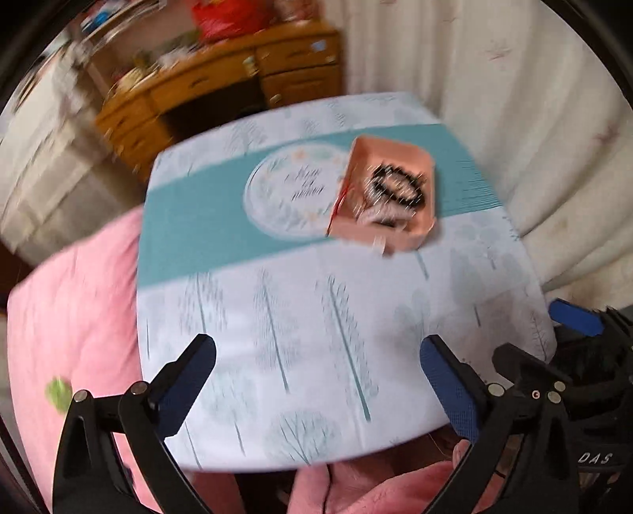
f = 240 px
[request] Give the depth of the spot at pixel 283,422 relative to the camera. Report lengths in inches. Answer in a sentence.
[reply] From the lens, the spot at pixel 283,422 is about 10.1 in away.
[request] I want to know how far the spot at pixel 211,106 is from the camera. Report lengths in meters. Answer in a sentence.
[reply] The distance from the camera to the spot at pixel 211,106 is 1.018 m.
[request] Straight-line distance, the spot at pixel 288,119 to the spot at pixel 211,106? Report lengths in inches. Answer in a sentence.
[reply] The direct distance between the spot at pixel 288,119 and the spot at pixel 211,106 works out to 37.3 in.
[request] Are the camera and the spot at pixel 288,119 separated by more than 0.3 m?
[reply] yes
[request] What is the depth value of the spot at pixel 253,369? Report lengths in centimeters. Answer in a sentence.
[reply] In camera coordinates, the spot at pixel 253,369 has a depth of 28.5 cm.
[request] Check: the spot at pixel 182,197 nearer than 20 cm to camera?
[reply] no
